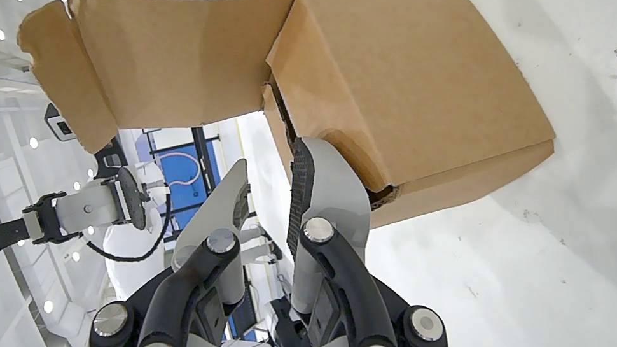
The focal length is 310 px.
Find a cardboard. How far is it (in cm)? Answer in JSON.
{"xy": [399, 74], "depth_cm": 10.3}
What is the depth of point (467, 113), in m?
0.103
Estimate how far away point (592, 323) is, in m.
0.114
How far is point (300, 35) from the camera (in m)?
0.115
